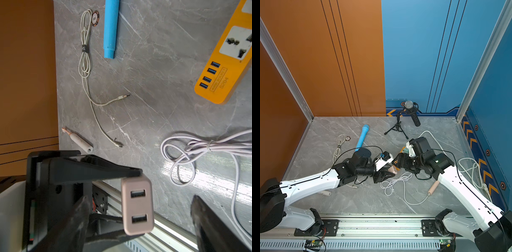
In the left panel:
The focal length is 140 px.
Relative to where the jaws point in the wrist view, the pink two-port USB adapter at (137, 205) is 22 millimetres down.
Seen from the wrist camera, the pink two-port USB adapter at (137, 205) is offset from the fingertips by 3 millimetres left.
